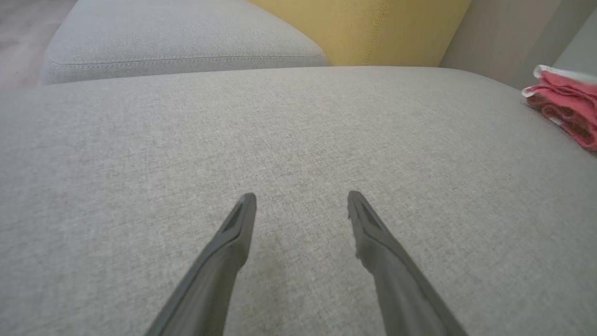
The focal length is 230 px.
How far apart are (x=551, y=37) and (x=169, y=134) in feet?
2.587

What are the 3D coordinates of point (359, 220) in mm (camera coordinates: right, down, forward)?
(23, 20, 86)

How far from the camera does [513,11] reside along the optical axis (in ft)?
1.650

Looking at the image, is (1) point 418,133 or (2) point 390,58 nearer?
(1) point 418,133

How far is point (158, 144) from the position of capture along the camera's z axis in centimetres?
15.8

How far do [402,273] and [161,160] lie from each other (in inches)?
5.76

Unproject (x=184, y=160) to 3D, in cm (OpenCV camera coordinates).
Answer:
(-7.3, -0.5, 14.9)

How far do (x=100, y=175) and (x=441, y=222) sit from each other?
0.668ft

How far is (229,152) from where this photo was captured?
0.160m

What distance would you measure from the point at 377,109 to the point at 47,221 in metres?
0.259

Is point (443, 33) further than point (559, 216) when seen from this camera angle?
Yes

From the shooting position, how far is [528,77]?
544mm

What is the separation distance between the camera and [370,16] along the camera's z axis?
1.654 feet

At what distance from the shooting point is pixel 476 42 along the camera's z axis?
0.581 metres

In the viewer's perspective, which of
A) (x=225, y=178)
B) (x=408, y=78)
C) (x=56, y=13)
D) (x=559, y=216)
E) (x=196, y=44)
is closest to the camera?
(x=225, y=178)

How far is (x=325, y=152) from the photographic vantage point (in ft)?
0.570

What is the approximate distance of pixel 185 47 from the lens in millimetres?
426
